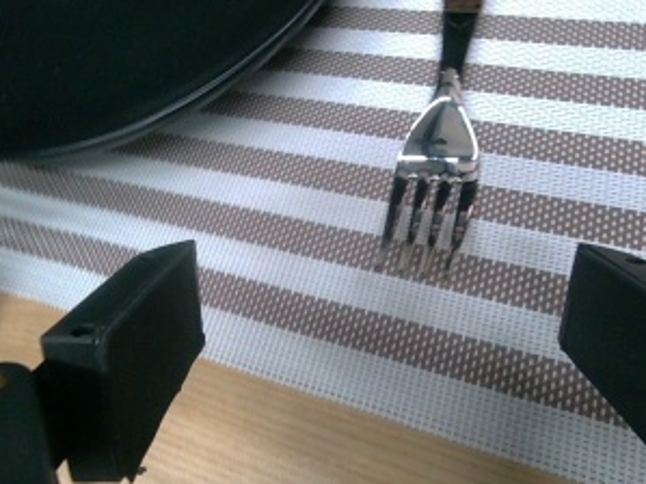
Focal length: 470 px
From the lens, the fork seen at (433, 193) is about 0.13 m away.
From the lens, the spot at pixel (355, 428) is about 0.12 m away.
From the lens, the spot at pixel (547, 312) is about 0.12 m away.
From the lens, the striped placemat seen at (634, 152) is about 0.13 m away.
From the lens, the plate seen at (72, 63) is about 0.19 m away.
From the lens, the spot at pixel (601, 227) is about 0.13 m away.
